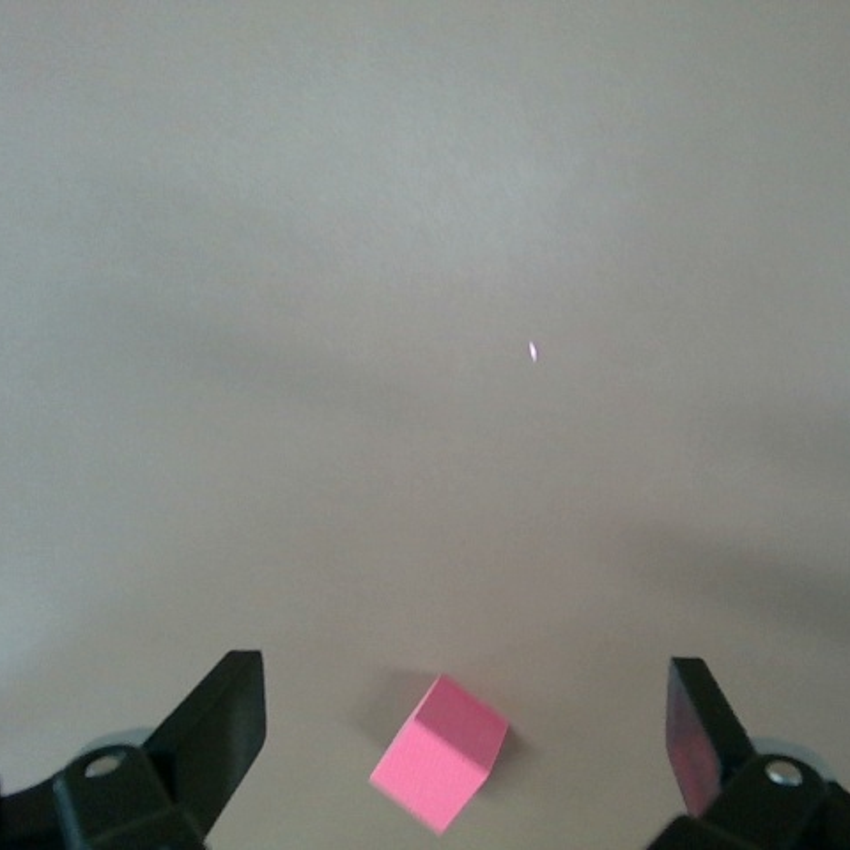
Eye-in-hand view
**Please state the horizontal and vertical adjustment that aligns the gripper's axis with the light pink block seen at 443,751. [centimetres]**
3.3 centimetres left and 16.8 centimetres down

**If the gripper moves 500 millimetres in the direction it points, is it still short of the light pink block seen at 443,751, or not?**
no

